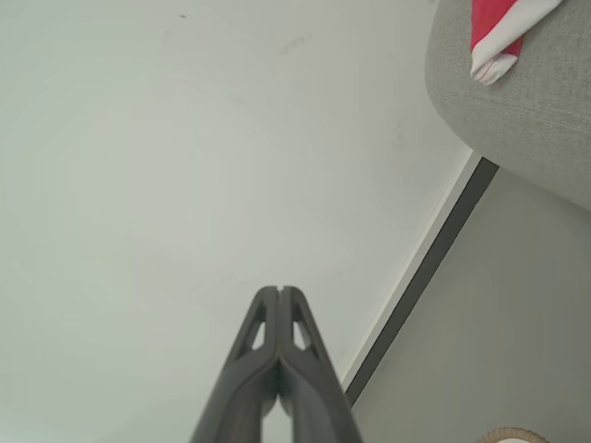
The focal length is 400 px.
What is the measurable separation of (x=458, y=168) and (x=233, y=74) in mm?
429

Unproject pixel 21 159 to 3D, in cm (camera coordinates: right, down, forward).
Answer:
(-45.1, -10.3, 63.8)

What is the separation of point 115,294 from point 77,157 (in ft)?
0.881

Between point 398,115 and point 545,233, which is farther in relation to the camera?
point 398,115

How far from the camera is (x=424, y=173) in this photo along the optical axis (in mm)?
738

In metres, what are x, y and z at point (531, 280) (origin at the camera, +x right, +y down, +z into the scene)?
(0.365, 0.090, 0.604)

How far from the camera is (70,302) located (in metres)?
0.748

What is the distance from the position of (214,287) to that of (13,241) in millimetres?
373

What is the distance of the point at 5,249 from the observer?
2.268 ft

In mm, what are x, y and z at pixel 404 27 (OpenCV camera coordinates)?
(165, -295, 640)

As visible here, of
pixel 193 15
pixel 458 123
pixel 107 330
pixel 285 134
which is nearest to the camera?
pixel 458 123

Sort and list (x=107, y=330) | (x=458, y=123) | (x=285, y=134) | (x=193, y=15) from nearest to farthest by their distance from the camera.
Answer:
(x=458, y=123) → (x=193, y=15) → (x=285, y=134) → (x=107, y=330)

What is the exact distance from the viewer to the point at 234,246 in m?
0.745

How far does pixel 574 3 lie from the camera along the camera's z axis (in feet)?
0.742

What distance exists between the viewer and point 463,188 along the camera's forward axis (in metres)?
0.750

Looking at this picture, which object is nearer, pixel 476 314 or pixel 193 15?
pixel 193 15

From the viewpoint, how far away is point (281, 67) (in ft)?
2.089

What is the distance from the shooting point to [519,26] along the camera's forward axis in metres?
0.256

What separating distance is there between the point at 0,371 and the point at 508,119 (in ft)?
3.352

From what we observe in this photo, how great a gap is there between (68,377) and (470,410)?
32.53 inches

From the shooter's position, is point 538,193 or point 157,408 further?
point 157,408

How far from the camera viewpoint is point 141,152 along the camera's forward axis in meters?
0.659

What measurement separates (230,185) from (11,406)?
0.744 metres
